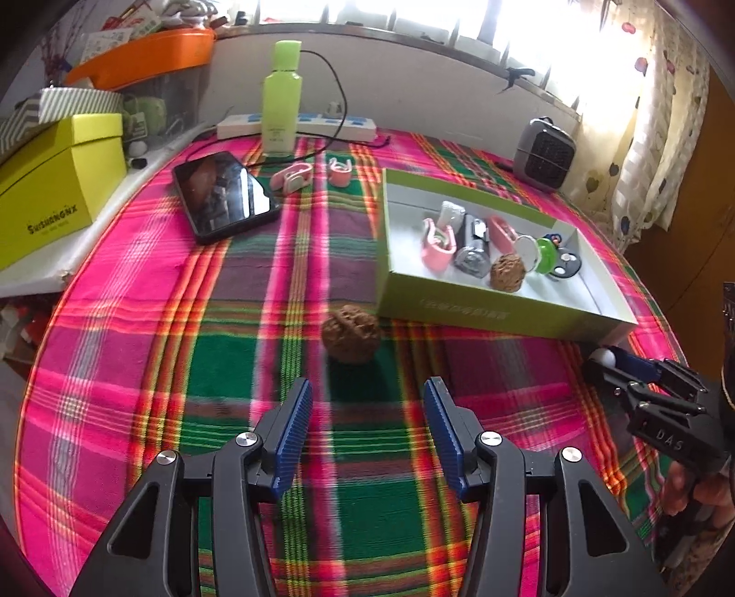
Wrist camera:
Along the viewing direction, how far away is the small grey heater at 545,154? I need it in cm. 38.0 cm
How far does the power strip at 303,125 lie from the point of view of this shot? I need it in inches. 13.9 in
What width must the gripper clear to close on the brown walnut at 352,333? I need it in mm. 29 mm
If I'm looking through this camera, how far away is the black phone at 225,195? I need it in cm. 21.2 cm
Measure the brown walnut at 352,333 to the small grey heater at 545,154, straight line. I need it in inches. 20.0 in
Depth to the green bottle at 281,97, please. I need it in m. 0.246 m
